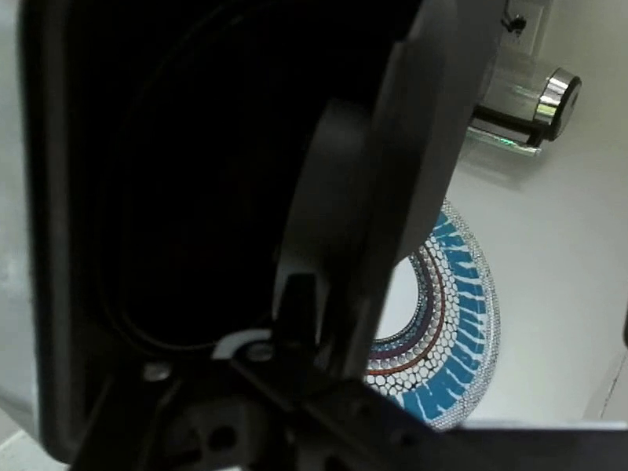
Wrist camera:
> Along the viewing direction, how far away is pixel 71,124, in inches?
5.3in
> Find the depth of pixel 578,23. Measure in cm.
113.3cm
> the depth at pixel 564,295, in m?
0.851m
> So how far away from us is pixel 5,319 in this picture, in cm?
16.2cm
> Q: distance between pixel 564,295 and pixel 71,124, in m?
0.847m
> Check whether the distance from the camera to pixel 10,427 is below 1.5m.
yes
